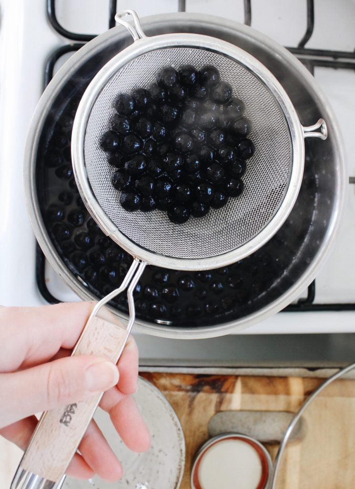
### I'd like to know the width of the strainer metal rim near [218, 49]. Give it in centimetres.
around 12.2 cm

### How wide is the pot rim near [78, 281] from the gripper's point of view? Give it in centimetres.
around 17.6 cm

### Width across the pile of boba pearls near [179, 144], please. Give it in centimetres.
around 8.2 cm

